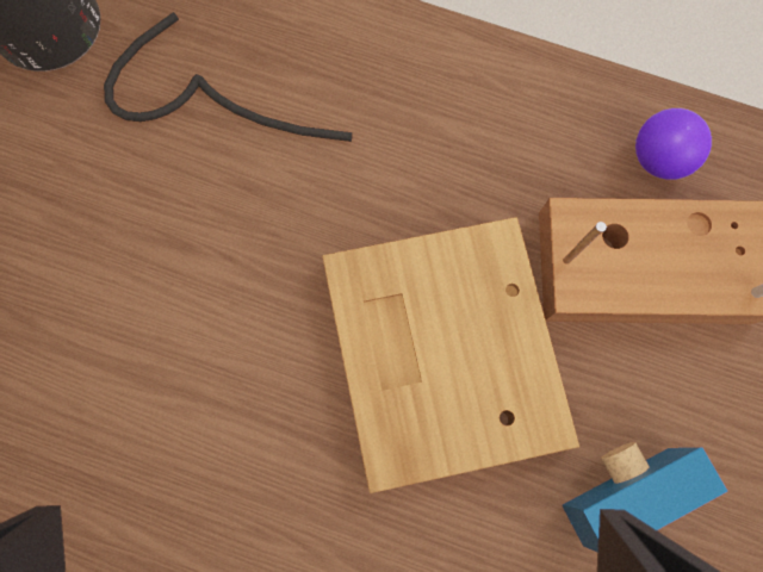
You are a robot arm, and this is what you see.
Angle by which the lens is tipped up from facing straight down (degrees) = 14
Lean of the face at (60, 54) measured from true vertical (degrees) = 0
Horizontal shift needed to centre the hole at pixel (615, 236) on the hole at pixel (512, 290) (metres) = 0.063
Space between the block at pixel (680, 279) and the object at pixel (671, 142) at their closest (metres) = 0.016
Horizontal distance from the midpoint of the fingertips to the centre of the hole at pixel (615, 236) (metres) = 0.189
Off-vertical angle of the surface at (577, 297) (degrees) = 90
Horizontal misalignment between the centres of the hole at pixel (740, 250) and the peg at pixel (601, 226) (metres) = 0.095
